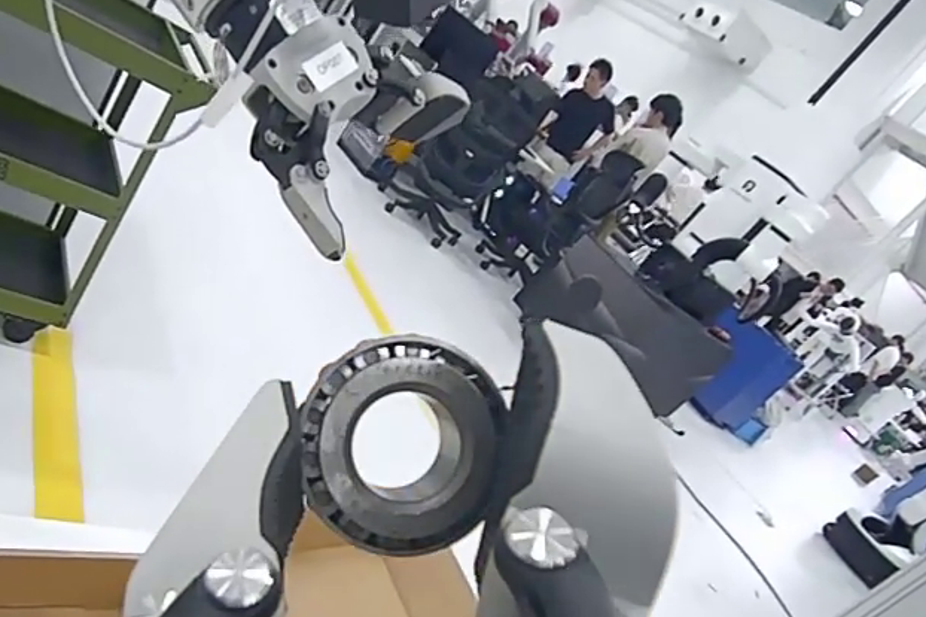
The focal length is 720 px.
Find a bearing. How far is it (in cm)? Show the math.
Location: (466, 470)
Opposite edges: (375, 553), (418, 337)
Span in pixels = sqrt((418 - 375)^2 + (553 - 337)^2) = 220 px
Physical span ≈ 3.8 cm
Depth = focal length * physical span / span in pixels = 720 * 3.8 / 220 = 12.4 cm
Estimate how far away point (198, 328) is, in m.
2.036
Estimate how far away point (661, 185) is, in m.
3.438
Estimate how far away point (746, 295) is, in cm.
362.4
